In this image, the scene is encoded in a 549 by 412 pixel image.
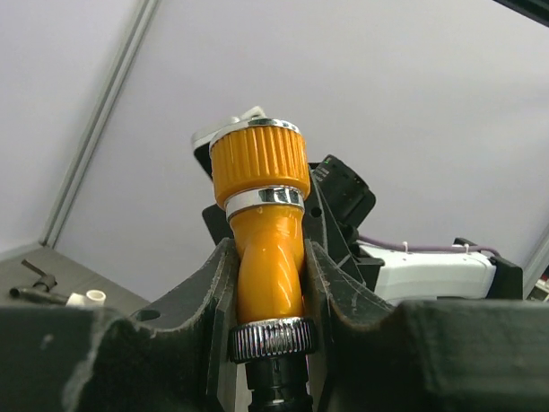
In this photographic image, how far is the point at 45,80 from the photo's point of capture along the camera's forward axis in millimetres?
634

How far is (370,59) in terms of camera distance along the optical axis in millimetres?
745

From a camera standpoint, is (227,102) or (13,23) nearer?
(13,23)

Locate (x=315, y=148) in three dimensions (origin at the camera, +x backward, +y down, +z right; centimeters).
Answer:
(-77.5, -12.6, 9.0)

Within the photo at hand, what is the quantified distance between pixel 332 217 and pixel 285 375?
0.170 metres

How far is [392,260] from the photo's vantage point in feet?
1.289

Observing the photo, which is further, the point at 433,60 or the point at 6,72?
the point at 433,60

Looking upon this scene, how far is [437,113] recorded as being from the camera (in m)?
0.741

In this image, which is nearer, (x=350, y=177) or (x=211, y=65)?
(x=350, y=177)

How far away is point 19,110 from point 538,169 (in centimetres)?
101.7

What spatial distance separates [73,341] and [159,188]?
2.720 ft

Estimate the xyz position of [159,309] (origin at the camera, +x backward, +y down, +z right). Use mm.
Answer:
(-80, 23, -26)

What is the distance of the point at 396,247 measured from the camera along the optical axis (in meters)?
0.432

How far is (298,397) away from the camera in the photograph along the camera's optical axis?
3.74 inches

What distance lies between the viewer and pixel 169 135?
806 millimetres

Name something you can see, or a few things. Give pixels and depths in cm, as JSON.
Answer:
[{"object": "tap", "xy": [266, 257], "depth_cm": 11.2}]

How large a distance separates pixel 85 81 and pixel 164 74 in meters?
0.163

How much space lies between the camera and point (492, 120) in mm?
731
